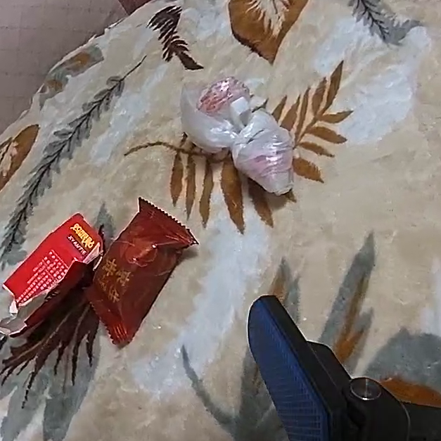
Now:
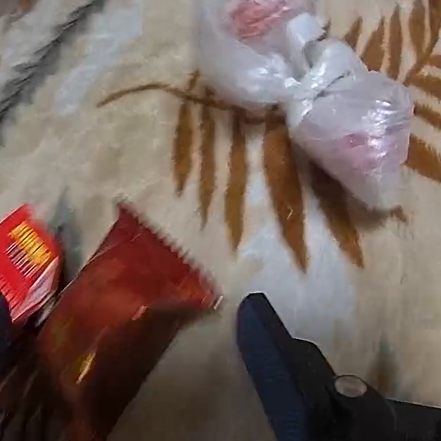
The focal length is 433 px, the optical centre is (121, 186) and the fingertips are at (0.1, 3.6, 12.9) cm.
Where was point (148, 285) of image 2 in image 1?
[159, 235]
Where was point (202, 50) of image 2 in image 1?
[186, 121]
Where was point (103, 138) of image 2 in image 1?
[128, 174]
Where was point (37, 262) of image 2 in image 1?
[88, 244]
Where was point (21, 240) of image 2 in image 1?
[77, 233]
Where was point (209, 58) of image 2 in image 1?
[190, 124]
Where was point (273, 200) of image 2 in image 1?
[225, 199]
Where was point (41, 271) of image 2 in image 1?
[91, 248]
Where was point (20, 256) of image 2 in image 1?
[78, 241]
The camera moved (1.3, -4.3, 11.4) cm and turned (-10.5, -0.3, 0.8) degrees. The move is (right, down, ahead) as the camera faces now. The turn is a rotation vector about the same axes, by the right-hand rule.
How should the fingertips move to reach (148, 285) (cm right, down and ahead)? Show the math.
Same point in image 1: (159, 235)
Lens distortion: small
Without the rotation = (159, 235) rotated by (10.5, 0.3, -0.8) degrees = (161, 155)
Disparity in y = 155 − 285 = -130 px
Pixels from centre = 155 − 186 = -31 px
Depth = (focal length × move down − pixels from centre × move ahead) / disparity = (433 × (-4.3) − (-31) × 11.4) / (-130) = (-1861.9 − (-353.4)) / (-130) = -1508.5 / (-130) = 11.6 cm
Right of the camera = (x − centre x) × depth / focal length = (148 − 121) × 11.6 / 433 = 0.7 cm
Down from the camera = (y − centre y) × depth / focal length = (285 − 186) × 11.6 / 433 = 2.7 cm
Offset = (right, down, depth) − fingertips = (0.7, 2.7, 11.6) − (0.1, 3.6, 12.9) = (0.6, -0.9, -1.3) cm
Between the fingers? maybe
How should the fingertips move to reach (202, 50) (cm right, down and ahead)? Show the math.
Same point in image 1: (186, 121)
Lens distortion: too large to triangulate
Depth by eye ≈ 14.4 cm
Right of the camera ≈ 2.8 cm
Down from the camera ≈ -4.7 cm
Offset = (right, down, depth) − fingertips = (2.8, -4.7, 14.4) − (0.1, 3.6, 12.9) = (2.7, -8.3, 1.5) cm
Between the fingers? no
